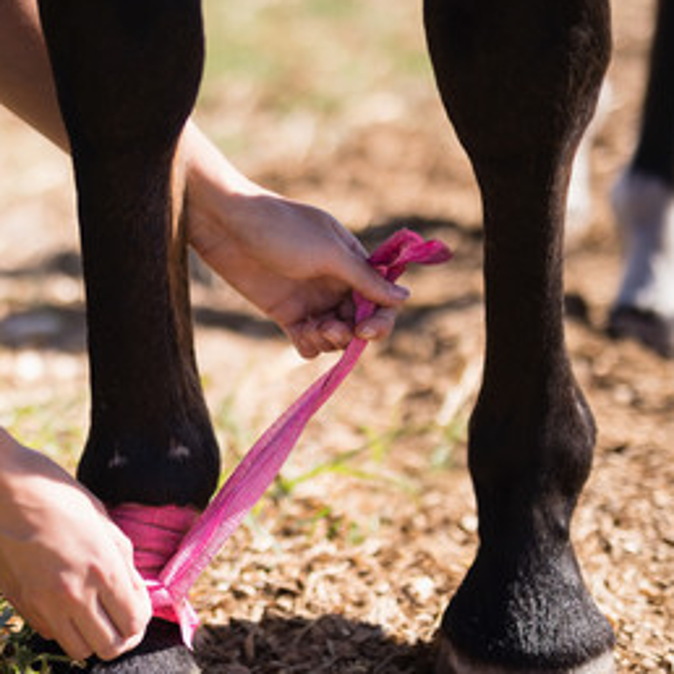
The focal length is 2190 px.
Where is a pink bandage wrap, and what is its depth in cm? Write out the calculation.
Location: (249, 481)
Endpoints: (150, 591), (427, 241)
Span in pixels = √((427 − 150)² + (591 − 241)²) = 446 px
Real span ≈ 28.2 cm
Depth = focal length × real span ÷ span in pixels = 2190 × 28.2 ÷ 446 = 138.5 cm
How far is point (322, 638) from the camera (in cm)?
153.8
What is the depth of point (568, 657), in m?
1.41
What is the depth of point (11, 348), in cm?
215.3
